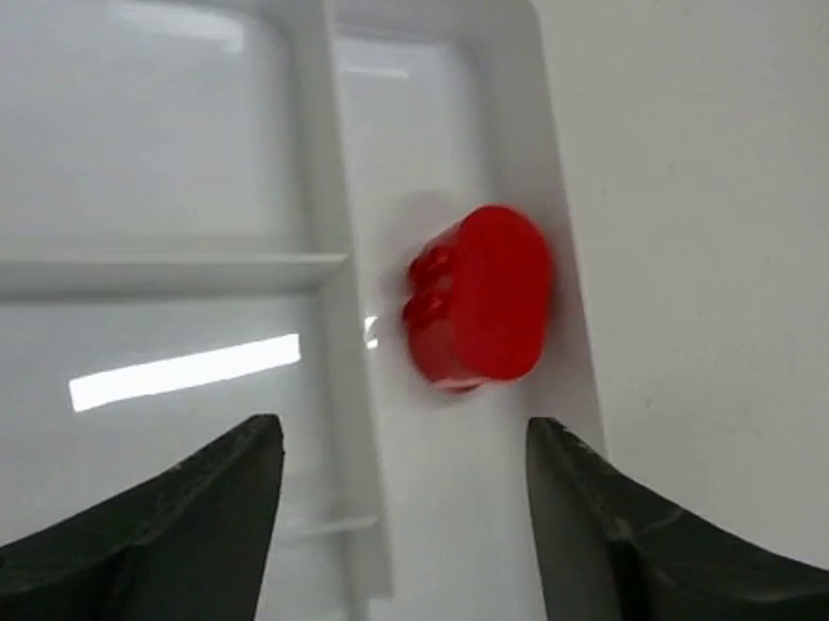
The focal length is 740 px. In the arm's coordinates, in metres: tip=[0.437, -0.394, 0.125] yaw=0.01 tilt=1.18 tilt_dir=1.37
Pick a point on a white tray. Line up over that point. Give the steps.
White tray: at (176, 148)
Spot straight below the gripper: (278, 472)
Gap right in the image ~ -0.041 m
Gap up in the image ~ 0.104 m
Image right, in the arm's axes = (cos(yaw), sin(yaw)) = (cos(0.01), sin(0.01)) = (1.000, 0.010)
Image up, in the arm's axes = (-sin(yaw), cos(yaw)) = (-0.010, 1.000)
Move = gap right * image right + gap up * image up = -0.041 * (1.000, 0.010) + 0.104 * (-0.010, 1.000) = (-0.042, 0.104) m
Target = tip + move = (0.437, -0.394) + (-0.042, 0.104) = (0.395, -0.290) m
Distance to move = sqrt((-0.042)**2 + 0.104**2) = 0.112 m
Already lined up (within 0.02 m)? 0.112 >= 0.02, so no
